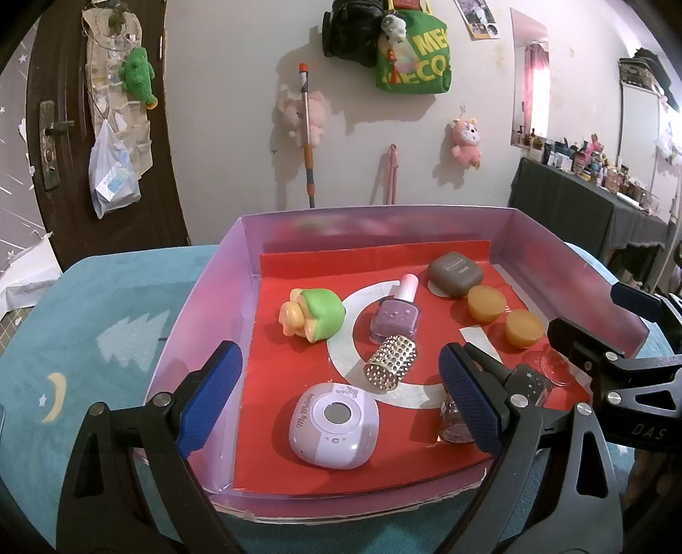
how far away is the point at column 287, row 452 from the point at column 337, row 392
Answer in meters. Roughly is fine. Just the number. 0.05
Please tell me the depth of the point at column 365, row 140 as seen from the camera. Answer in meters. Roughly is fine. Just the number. 1.07
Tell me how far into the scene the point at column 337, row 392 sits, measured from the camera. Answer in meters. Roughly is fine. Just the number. 0.13
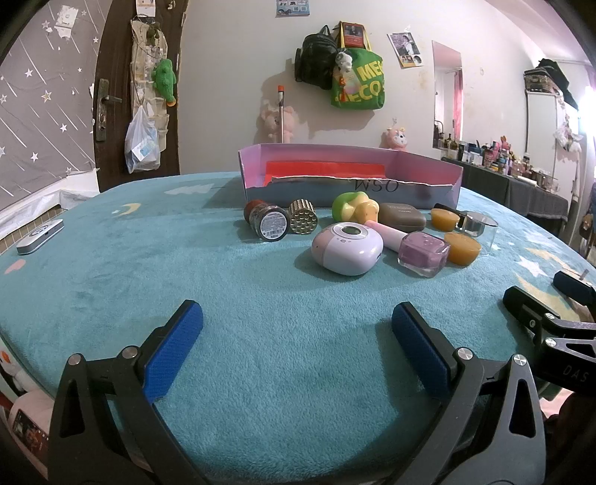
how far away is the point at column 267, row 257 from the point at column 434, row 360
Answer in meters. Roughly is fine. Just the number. 0.13
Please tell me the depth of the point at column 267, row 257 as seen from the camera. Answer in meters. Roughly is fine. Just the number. 0.17
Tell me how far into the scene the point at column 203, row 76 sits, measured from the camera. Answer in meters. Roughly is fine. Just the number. 1.10
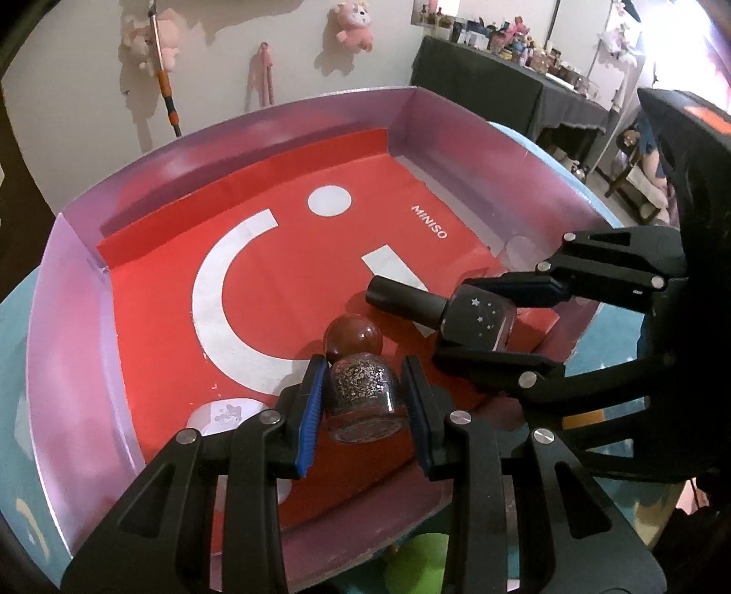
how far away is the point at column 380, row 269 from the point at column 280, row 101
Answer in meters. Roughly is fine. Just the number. 1.15
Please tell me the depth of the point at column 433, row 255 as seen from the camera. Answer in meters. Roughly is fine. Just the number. 0.18
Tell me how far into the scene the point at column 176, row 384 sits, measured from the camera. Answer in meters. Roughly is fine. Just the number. 0.12
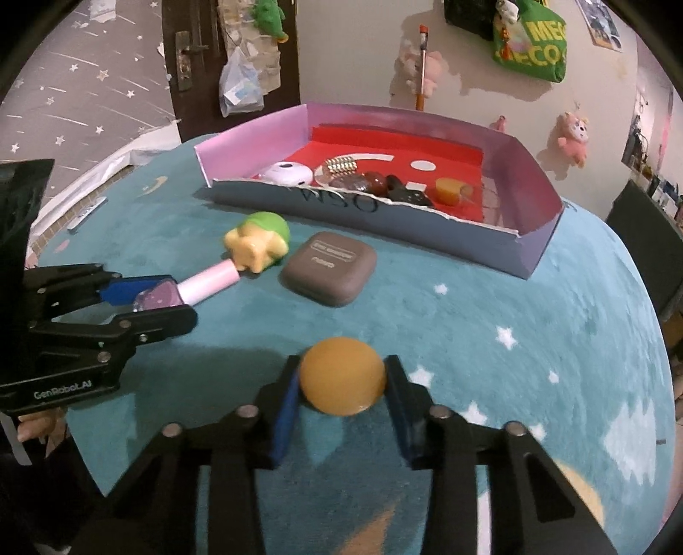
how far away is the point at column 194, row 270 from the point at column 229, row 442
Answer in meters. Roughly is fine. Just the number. 0.16
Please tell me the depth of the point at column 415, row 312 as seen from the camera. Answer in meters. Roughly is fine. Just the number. 0.15
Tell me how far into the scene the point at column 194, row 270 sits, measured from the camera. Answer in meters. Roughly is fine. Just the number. 0.18
